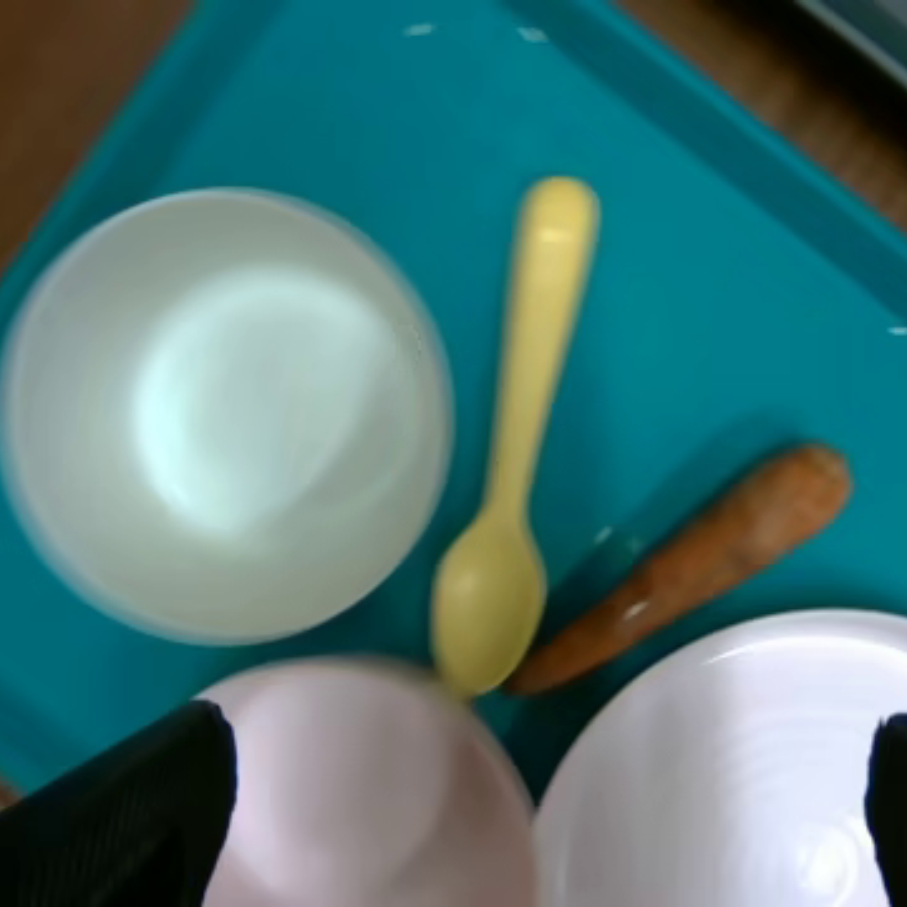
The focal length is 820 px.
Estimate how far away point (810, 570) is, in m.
0.266
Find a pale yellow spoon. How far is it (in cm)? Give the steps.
Pixel: (492, 575)
Endpoints: (469, 693), (572, 179)
Apparent size = √((572 − 469)² + (693 − 179)²) = 524 px
True size ≈ 16.4 cm
Distance from the camera = focal length × true size ÷ apparent size = 820 × 16.4 ÷ 524 = 25.7 cm
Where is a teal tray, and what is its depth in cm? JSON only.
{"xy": [779, 328], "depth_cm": 26.2}
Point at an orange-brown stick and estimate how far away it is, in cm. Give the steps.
Pixel: (784, 502)
Endpoints: (509, 691), (843, 461)
Apparent size = √((843 − 509)² + (691 − 461)²) = 406 px
True size ≈ 12.5 cm
Distance from the camera = focal length × true size ÷ apparent size = 820 × 12.5 ÷ 406 = 25.2 cm
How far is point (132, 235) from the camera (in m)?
0.217
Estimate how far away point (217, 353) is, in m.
0.236
